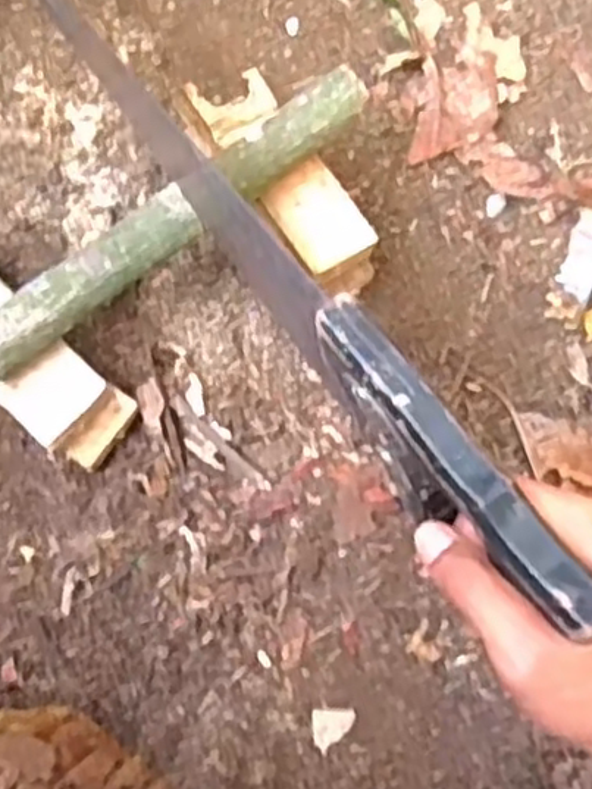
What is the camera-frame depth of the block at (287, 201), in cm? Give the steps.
Edge pixels: (191, 84), (344, 294)
Physical size parallel to the image plane ≈ 17.2 cm
Size in the image = √((344 - 191)² + (294 - 84)²) = 260 px
Focal length ≈ 960 px
Depth = focal length · physical size / size in the image = 960 · 17.2 / 260 = 63.5 cm
